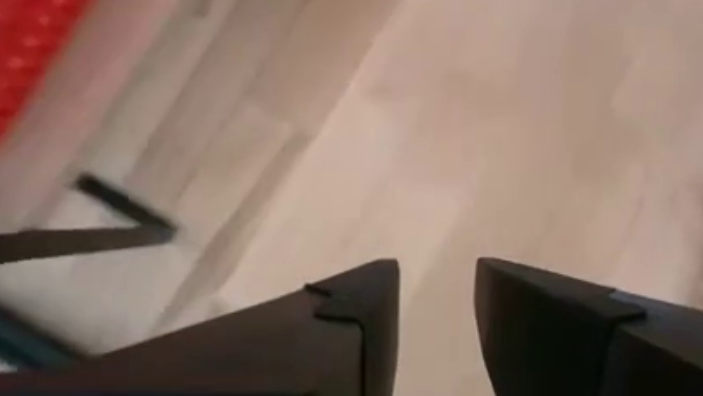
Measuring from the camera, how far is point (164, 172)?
1.128 feet

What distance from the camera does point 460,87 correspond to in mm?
366

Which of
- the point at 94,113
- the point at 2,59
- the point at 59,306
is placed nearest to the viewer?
the point at 2,59

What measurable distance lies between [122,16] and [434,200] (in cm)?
21.9

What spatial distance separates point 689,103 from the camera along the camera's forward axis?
377 millimetres

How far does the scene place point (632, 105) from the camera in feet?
1.23

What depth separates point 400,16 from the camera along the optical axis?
0.37 m

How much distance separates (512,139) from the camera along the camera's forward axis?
0.36 m

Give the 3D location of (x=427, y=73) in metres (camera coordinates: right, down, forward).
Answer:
(0.051, -0.081, 0.366)

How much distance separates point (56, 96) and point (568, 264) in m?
0.30

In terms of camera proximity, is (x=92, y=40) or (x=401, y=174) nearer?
(x=92, y=40)

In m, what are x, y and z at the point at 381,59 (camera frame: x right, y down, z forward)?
(0.020, -0.090, 0.365)

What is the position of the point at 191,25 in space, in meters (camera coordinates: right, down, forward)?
(-0.101, -0.110, 0.361)

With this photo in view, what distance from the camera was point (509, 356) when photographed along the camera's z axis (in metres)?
0.09

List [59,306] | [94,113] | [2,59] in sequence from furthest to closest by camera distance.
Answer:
1. [59,306]
2. [94,113]
3. [2,59]

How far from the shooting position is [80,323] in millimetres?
325

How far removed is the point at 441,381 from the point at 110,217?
218mm

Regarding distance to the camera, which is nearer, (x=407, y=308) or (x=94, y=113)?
(x=94, y=113)

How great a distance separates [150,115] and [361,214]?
0.468 ft

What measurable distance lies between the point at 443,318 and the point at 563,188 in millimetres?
116

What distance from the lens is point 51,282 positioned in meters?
0.33

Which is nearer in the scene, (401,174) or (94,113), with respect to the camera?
(94,113)

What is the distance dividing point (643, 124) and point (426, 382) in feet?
0.74
